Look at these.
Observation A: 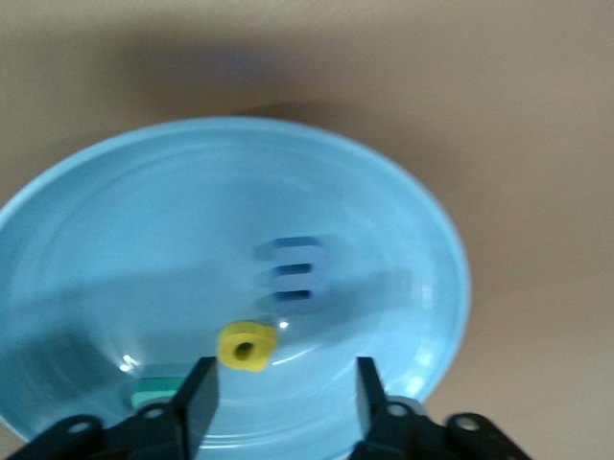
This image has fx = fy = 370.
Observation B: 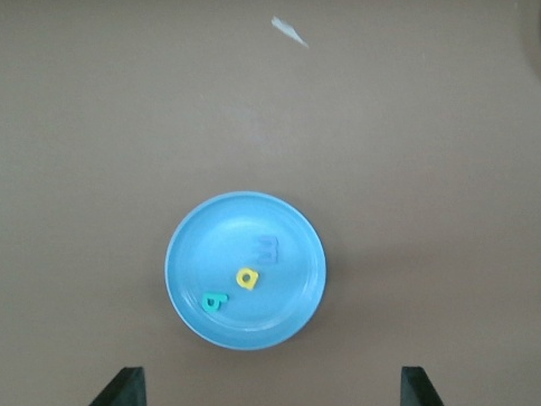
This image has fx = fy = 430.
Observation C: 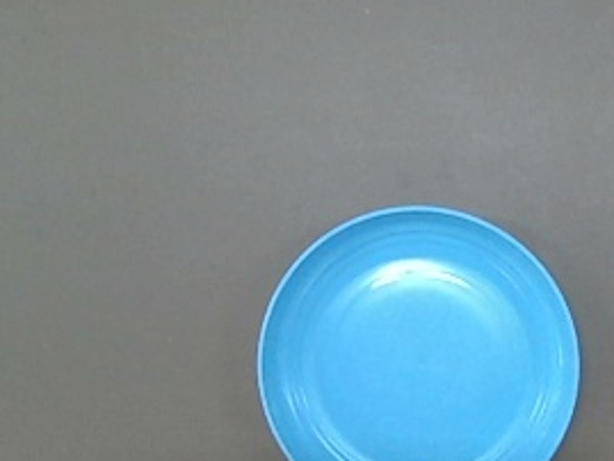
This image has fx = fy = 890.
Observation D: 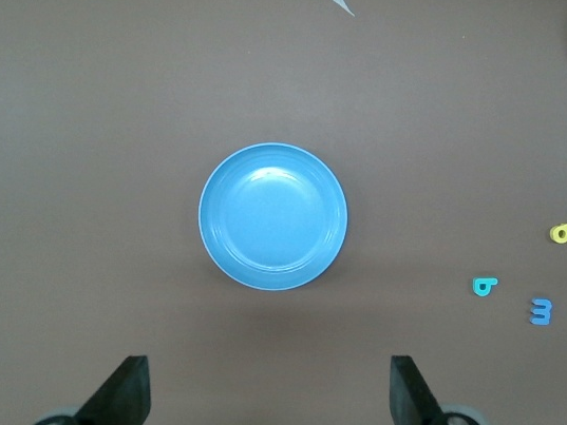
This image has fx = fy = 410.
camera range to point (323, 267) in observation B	53.7 cm.
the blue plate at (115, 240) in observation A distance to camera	14.0 cm.
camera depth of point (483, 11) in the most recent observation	52.1 cm.
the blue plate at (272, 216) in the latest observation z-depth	56.2 cm.
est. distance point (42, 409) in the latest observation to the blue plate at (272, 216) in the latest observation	45.3 cm.
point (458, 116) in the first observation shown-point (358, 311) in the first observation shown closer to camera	Point (458, 116) in the first observation shown.
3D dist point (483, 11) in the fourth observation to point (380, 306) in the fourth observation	41.8 cm.
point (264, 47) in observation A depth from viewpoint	12.3 cm.
